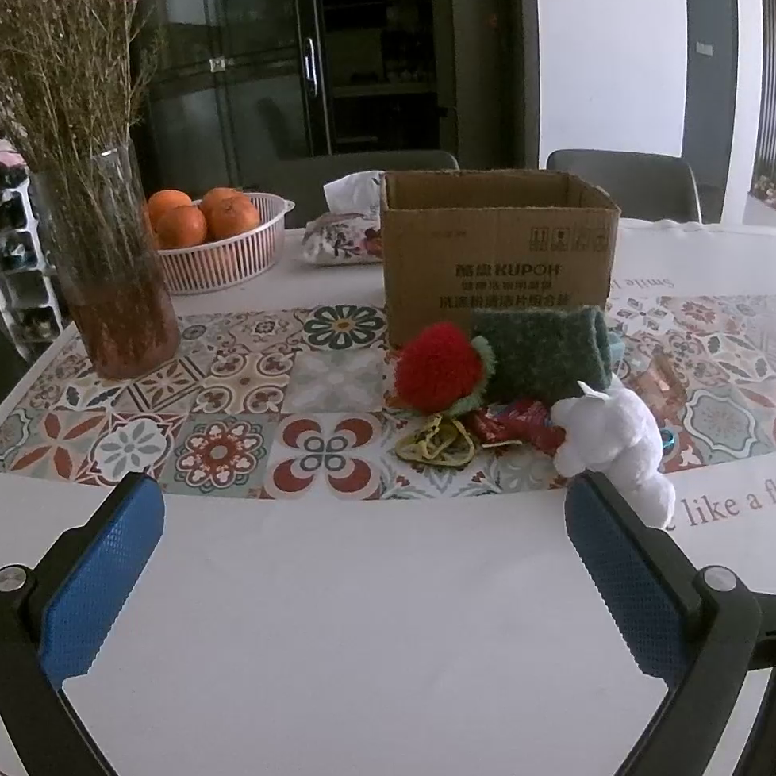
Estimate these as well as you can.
What's the minimum gripper opening that fits around the fluffy red pompom? Roughly 0.073 metres
What's the z-distance of the brown box from the camera? Roughly 0.433 metres
Where along the depth axis is the fluffy red pompom, counting from the camera? Roughly 0.381 metres
